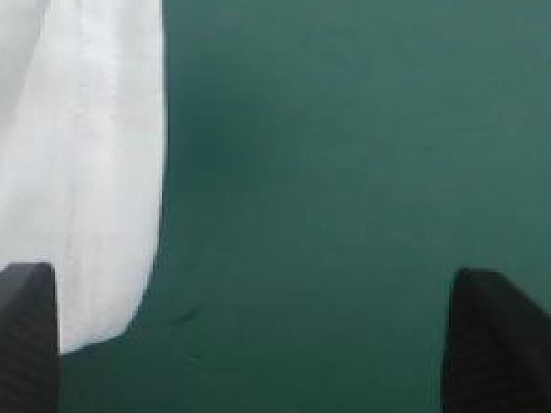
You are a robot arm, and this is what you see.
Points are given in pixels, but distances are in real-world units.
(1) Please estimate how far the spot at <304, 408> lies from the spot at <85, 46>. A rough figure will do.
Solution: 4 inches
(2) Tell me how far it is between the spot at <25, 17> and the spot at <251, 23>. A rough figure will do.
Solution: 2 inches
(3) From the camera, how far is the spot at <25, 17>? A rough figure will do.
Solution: 8 inches
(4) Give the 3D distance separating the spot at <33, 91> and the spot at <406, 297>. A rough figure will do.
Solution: 4 inches
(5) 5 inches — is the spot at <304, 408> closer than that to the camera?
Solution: No
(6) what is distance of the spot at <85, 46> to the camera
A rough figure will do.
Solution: 8 inches
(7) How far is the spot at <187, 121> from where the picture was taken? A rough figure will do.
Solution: 8 inches
